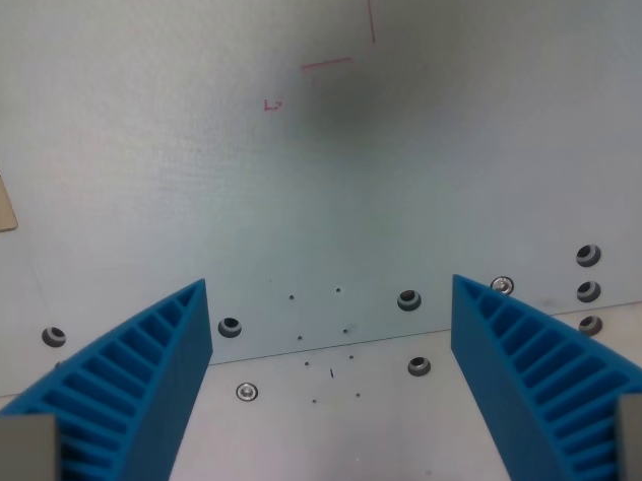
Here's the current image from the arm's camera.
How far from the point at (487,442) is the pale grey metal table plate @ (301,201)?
approx. 0.247m

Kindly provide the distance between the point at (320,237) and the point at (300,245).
approx. 0.016m

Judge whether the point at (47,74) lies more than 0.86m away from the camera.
no

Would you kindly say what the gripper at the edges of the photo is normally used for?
Grasping and holding objects

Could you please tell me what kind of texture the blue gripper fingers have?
Parallel ridges or ribs

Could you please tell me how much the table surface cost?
I'm afraid the photo can't show how much the table surface cost.

